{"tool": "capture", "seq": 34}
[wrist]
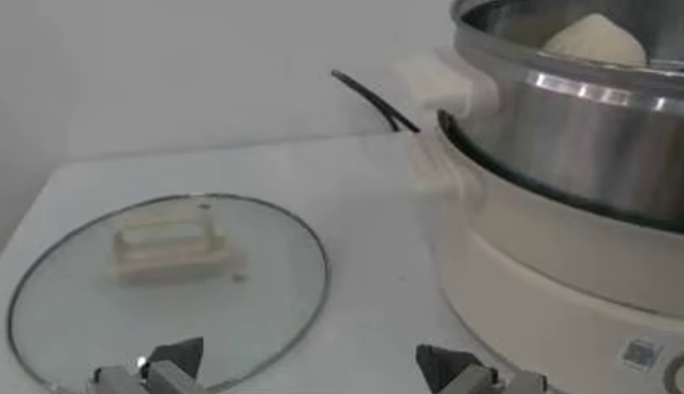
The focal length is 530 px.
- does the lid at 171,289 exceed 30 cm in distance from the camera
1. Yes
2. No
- 1.
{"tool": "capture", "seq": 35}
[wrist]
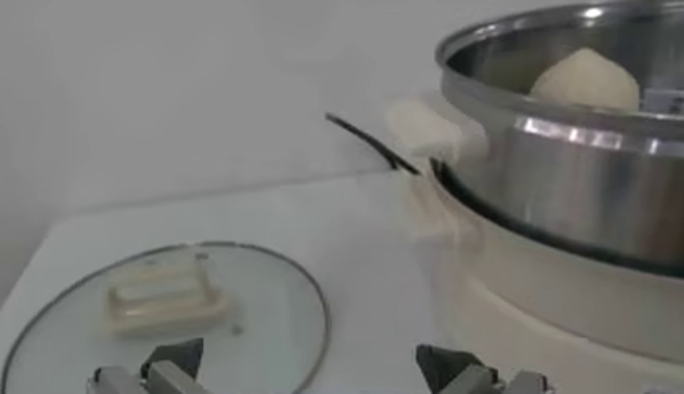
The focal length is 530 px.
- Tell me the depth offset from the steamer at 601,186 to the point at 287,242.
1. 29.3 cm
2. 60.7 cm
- 1.
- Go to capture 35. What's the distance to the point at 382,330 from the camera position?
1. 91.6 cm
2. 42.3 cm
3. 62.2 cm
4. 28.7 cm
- 2.
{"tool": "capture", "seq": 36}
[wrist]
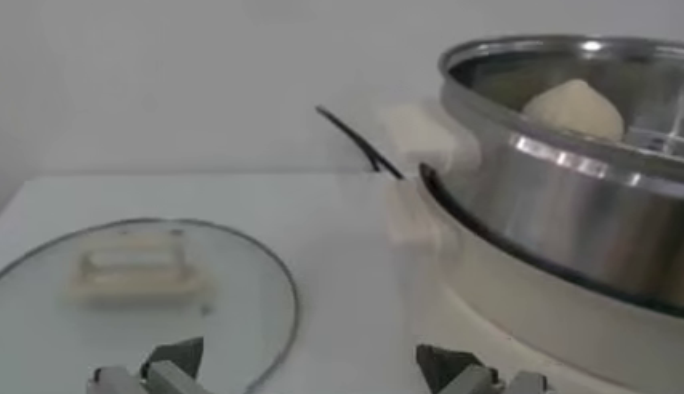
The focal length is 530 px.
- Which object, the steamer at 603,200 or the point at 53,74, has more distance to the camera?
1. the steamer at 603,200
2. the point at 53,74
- 2.
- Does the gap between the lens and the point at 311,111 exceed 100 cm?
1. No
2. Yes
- 1.
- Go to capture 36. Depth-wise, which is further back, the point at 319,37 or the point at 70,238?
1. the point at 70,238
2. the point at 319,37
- 2.
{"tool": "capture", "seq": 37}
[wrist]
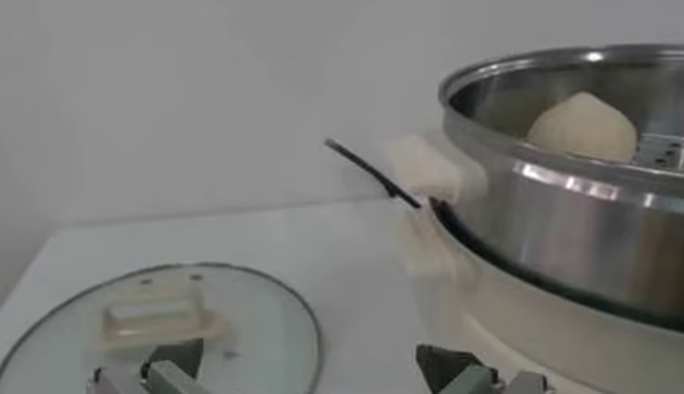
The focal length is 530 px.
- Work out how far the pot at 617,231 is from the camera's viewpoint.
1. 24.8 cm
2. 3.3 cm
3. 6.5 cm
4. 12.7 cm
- 1.
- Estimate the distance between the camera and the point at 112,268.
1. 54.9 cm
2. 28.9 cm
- 1.
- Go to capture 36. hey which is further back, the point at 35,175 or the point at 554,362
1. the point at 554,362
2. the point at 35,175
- 2.
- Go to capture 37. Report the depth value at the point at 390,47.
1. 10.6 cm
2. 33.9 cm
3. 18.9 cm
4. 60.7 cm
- 4.
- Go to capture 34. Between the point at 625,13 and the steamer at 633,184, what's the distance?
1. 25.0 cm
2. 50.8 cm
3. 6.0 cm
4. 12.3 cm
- 1.
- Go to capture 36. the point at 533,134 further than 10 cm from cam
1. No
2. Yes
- 2.
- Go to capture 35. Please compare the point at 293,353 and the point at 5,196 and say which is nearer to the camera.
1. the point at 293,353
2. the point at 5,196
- 1.
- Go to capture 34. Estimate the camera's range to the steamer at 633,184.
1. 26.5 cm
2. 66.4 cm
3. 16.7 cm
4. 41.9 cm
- 1.
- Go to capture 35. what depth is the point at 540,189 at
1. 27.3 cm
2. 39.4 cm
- 1.
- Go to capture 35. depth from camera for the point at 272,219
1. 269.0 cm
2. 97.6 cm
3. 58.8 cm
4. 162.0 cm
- 3.
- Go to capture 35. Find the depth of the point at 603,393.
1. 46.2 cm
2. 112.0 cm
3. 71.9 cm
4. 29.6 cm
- 4.
